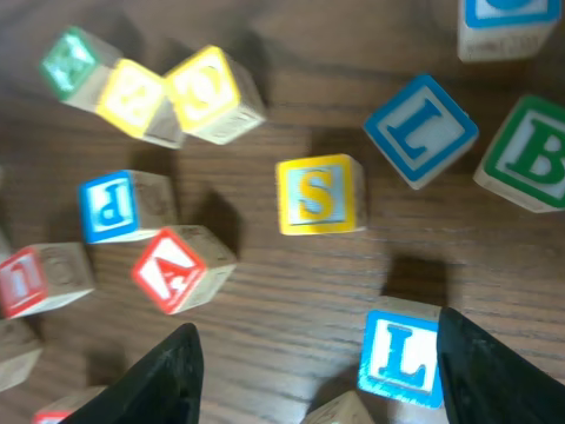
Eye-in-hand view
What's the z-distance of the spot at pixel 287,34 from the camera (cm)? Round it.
19
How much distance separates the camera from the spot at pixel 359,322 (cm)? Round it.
17
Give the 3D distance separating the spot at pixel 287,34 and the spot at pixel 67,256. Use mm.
168
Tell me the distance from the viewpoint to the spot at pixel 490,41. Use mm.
138
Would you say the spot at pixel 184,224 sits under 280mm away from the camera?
yes
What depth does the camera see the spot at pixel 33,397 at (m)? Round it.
0.24
